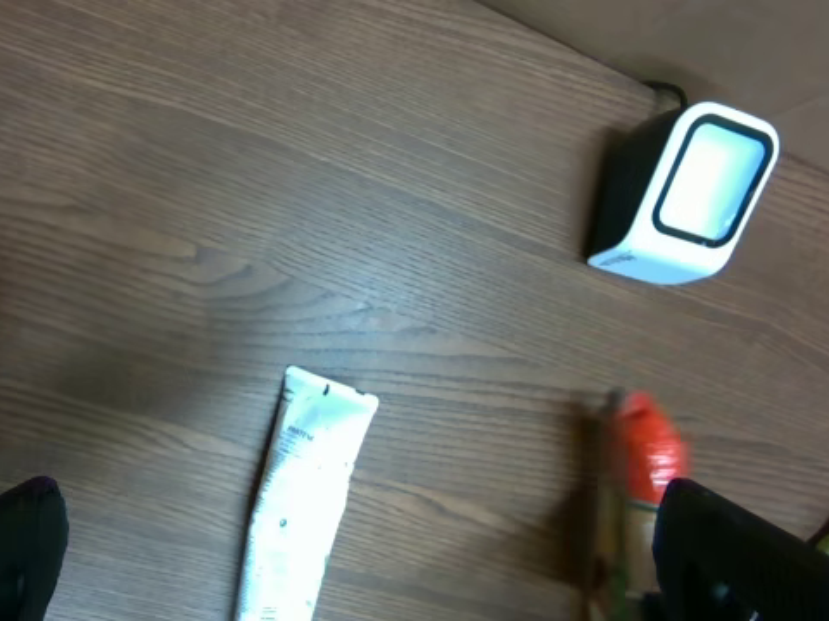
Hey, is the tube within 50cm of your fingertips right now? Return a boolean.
True
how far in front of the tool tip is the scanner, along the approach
32.0cm forward.
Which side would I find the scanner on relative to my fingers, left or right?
Should be right.
